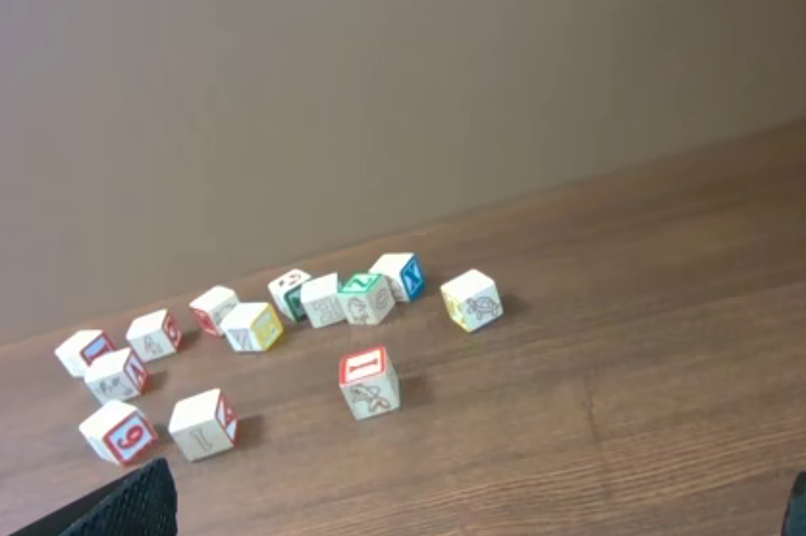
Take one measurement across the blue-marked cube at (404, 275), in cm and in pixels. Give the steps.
True size ≈ 4.3 cm
Endpoints: (386, 254), (420, 294)
Size in the image = √((420 − 386)² + (294 − 254)²) = 52 px
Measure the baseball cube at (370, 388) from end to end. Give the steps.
True size ≈ 4.0 cm
Endpoints: (359, 353), (379, 414)
Size in the image = √((379 − 359)² + (414 − 353)²) = 64 px
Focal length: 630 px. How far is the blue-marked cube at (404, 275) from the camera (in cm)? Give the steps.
Depth = focal length × true size ÷ size in the image = 630 × 4.3 ÷ 52 = 52.1 cm
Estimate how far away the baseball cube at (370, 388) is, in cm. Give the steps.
Depth = focal length × true size ÷ size in the image = 630 × 4.0 ÷ 64 = 39.4 cm
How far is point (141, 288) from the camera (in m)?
0.640
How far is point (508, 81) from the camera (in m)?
0.575
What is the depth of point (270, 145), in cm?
58.2
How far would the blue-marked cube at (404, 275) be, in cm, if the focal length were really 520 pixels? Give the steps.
Depth = focal length × true size ÷ size in the image = 520 × 4.3 ÷ 52 = 43.0 cm
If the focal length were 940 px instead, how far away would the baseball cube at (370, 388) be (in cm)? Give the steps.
Depth = focal length × true size ÷ size in the image = 940 × 4.0 ÷ 64 = 58.8 cm
